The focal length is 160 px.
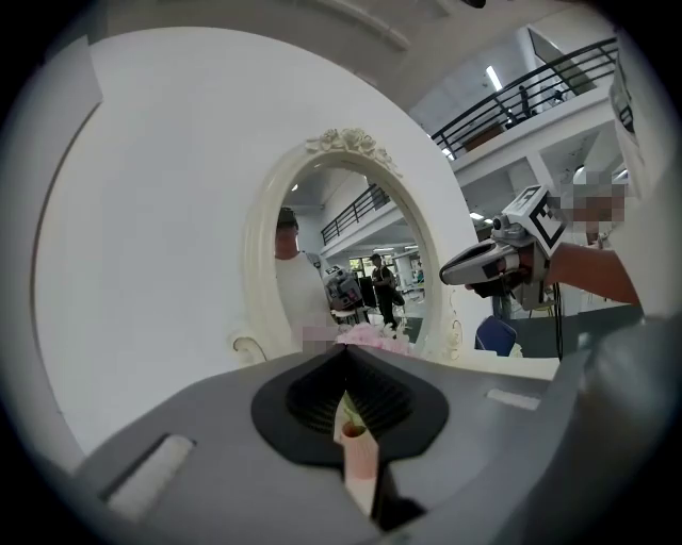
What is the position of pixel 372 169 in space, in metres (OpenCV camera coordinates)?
(0.077, -0.279, 0.401)

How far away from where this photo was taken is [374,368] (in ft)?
0.25

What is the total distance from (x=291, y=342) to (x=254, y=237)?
0.536 ft

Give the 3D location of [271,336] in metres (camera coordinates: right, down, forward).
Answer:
(-0.103, 0.094, 0.205)

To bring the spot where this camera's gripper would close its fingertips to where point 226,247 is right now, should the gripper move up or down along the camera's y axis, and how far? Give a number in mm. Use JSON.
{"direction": "up", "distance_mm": 86}

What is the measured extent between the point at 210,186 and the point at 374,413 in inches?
13.44

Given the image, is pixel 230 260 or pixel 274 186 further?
pixel 274 186

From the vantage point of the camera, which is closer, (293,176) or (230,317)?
(230,317)

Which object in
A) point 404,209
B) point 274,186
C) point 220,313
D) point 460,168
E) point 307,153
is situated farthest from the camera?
point 460,168

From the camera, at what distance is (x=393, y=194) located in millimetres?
465

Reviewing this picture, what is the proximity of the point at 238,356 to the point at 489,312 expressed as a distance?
4.262ft

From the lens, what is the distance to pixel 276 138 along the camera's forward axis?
259 mm

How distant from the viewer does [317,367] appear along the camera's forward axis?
7.6 centimetres

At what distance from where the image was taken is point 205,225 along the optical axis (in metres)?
0.19

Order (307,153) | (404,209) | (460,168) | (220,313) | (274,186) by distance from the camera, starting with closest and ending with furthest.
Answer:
(220,313) → (274,186) → (307,153) → (404,209) → (460,168)

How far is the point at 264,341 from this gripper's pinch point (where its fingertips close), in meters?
0.16

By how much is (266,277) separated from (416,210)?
0.46 metres

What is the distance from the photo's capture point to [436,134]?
2.44m

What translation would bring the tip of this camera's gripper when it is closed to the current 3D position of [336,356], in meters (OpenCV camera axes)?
(-0.013, 0.002, -0.015)

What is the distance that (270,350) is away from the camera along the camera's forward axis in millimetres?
201

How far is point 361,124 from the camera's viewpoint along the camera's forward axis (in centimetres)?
40.4

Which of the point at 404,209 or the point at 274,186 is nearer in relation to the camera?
the point at 274,186

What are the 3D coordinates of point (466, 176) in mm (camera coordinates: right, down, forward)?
(2235, -1731, 2287)

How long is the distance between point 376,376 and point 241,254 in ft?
0.75

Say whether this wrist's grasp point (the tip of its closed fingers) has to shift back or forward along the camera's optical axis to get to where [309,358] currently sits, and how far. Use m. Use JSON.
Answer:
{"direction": "back", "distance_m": 0.024}

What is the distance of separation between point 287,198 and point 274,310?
0.616 ft

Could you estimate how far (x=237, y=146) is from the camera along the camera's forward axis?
8.69 inches
